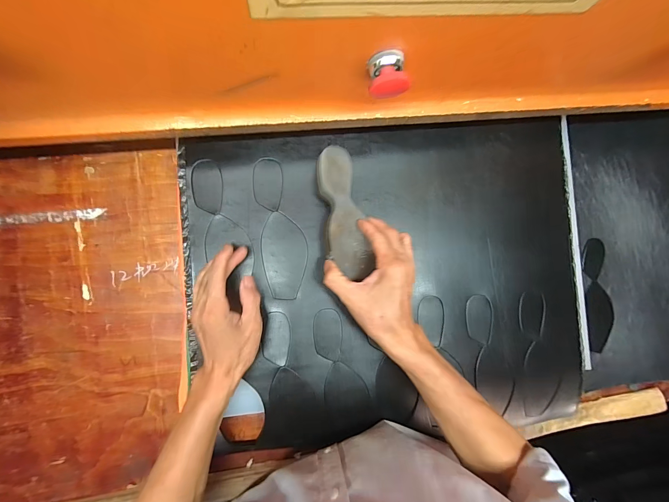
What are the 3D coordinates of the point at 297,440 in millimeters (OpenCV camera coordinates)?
(-55, 280, 451)

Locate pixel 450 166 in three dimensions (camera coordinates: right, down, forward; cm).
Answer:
(17.4, -12.6, 45.9)

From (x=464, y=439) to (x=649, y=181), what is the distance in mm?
594

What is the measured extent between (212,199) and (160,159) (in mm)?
123

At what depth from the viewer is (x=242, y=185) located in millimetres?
422

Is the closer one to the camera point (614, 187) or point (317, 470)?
point (317, 470)

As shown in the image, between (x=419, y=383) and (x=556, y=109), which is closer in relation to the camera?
(x=419, y=383)

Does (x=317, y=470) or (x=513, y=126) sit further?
(x=513, y=126)

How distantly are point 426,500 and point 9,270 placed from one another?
1.928 feet

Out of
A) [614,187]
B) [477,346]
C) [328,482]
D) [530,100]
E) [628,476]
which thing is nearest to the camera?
[328,482]

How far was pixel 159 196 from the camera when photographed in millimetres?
454

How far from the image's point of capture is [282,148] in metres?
0.430

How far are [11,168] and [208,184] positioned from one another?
11.07 inches

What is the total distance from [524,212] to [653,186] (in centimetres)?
31.0

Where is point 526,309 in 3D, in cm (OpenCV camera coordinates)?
(29.5, 8.9, 47.0)

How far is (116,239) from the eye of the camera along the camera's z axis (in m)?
0.445

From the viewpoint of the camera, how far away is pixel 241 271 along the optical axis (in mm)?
419

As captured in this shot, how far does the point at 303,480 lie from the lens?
1.136ft

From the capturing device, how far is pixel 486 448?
337 mm

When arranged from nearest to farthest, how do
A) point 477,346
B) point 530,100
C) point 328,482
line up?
1. point 328,482
2. point 530,100
3. point 477,346

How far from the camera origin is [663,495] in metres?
1.098

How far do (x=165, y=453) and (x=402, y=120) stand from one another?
1.564 feet

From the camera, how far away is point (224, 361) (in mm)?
357
